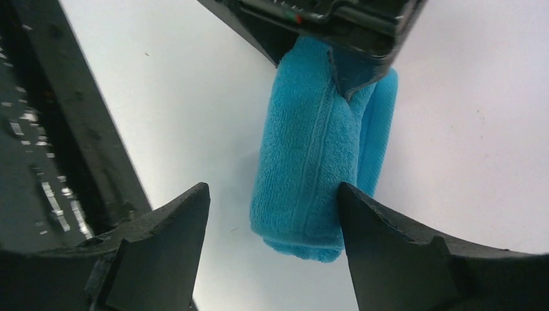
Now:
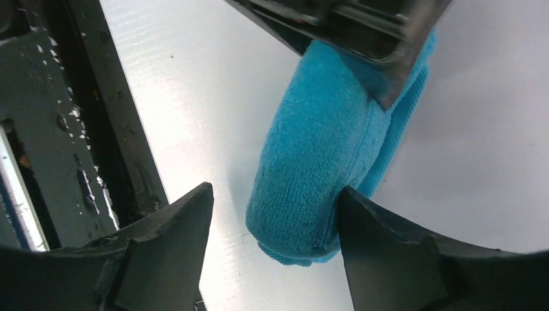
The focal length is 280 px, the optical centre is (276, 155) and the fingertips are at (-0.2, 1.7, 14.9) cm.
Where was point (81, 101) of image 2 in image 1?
[36, 103]
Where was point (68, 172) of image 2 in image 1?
[23, 185]
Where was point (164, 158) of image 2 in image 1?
[142, 162]
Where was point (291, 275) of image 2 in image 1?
[281, 276]
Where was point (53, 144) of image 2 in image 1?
[1, 153]
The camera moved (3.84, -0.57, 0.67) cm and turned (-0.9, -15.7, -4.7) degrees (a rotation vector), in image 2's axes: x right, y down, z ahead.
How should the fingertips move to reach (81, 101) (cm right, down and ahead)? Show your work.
Match in image 1: (36, 103)
Lens distortion: small
Corrected for the turn = (36, 103) rotated by (0.9, 15.7, 4.7) degrees = (150, 94)
Parallax in x = 150 - 81 = 69 px
Pixels from centre = 150 - 276 = -126 px
Depth = (focal length × move right - pixels from centre × move ahead) / parallax = (280 × 3.84 - (-126) × 0.67) / 69 = (1075.2 - (-84.42)) / 69 = 1159.62 / 69 = 16.8 cm
Right of the camera ≈ -11.9 cm
Down from the camera ≈ -3.3 cm
Offset = (right, down, depth) - fingertips = (-11.9, -3.3, 16.8) - (-0.2, 1.7, 14.9) = (-11.7, -5.0, 1.9) cm
Would the fingertips close on that exact spot? no
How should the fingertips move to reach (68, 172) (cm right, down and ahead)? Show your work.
Match in image 1: (23, 185)
Lens distortion: small
Corrected for the turn = (23, 185) rotated by (0.9, 15.7, 4.7) degrees = (136, 161)
Parallax in x = 136 - 68 = 68 px
Pixels from centre = 136 - 276 = -140 px
Depth = (focal length × move right - pixels from centre × move ahead) / parallax = (280 × 3.84 - (-140) × 0.67) / 68 = (1075.2 - (-93.8)) / 68 = 1169 / 68 = 17.2 cm
Right of the camera = (x - centre x) × depth / focal length = (68 - 276) × 17.2 / 280 = -12.8 cm
Down from the camera = (y - centre y) × depth / focal length = (172 - 155) × 17.2 / 280 = 1.0 cm
Offset = (right, down, depth) - fingertips = (-12.8, 1.0, 17.2) - (-0.2, 1.7, 14.9) = (-12.6, -0.7, 2.3) cm
Would the fingertips close on that exact spot? no
